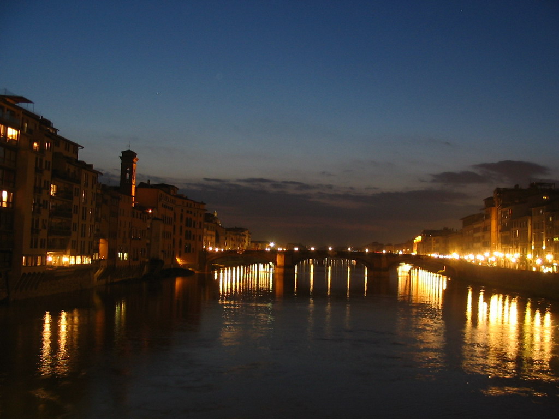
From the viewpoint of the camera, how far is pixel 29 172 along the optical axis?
4438 centimetres

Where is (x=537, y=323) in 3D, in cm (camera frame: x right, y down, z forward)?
(1886, 835, 4222)

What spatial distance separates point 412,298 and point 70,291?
118 ft

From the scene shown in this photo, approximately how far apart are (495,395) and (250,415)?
9.70 metres

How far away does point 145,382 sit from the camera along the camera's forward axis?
22.8 m

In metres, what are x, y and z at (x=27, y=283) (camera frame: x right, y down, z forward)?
(-19.43, 5.71, 44.62)

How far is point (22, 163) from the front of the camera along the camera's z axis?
43.4 metres

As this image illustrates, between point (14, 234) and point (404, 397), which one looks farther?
point (14, 234)

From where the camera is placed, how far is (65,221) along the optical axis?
52.3 meters

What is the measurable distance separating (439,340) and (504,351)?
3879mm

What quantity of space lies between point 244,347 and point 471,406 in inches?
504

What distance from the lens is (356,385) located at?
76.1ft

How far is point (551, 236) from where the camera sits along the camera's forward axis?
75.2 meters

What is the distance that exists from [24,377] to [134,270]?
54129 millimetres

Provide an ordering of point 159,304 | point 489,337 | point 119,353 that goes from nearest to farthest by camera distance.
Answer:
point 119,353 → point 489,337 → point 159,304

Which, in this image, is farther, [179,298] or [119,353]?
[179,298]

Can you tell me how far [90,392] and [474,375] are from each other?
1599 centimetres

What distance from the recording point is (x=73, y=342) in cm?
3045

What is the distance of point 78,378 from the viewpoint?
2302cm

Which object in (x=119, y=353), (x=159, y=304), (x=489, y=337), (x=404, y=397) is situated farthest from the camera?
(x=159, y=304)

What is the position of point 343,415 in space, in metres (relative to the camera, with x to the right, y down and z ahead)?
(2.16, 7.01, 19.69)

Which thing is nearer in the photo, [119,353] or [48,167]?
[119,353]

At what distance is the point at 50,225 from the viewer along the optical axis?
162 feet
